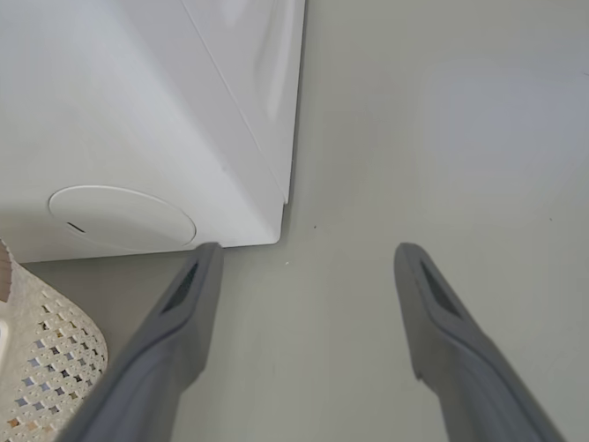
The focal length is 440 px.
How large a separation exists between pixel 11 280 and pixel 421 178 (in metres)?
0.306

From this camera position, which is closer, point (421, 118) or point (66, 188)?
point (66, 188)

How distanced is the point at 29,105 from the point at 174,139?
0.074 m

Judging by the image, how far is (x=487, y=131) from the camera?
37.5cm

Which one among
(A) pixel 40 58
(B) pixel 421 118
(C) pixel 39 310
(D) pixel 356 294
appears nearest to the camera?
(A) pixel 40 58

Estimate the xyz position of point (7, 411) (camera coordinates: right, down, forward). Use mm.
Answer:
(-167, 110, 257)

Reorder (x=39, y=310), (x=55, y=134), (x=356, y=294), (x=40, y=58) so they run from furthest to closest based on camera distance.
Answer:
(x=356, y=294)
(x=39, y=310)
(x=55, y=134)
(x=40, y=58)

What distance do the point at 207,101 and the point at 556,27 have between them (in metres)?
0.371

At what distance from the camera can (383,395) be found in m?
0.299

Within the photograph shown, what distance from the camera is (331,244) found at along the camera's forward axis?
1.194 ft

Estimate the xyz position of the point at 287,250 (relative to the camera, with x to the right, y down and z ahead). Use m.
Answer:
(-0.006, 0.024, 0.373)

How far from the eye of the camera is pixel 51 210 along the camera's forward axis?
323mm

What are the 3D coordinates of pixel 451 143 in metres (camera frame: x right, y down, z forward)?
(0.137, -0.068, 0.379)

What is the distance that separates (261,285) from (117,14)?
0.795 feet

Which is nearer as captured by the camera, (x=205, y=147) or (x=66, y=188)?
(x=205, y=147)

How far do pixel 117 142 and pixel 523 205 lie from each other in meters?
0.291

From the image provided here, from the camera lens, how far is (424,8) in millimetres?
478

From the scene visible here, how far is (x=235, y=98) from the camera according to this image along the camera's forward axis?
0.278m

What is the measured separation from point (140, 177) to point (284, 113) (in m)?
0.163

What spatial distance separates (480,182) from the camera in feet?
1.161

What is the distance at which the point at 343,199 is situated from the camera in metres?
0.382

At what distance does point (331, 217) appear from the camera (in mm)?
377

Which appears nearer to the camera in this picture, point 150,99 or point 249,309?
point 150,99
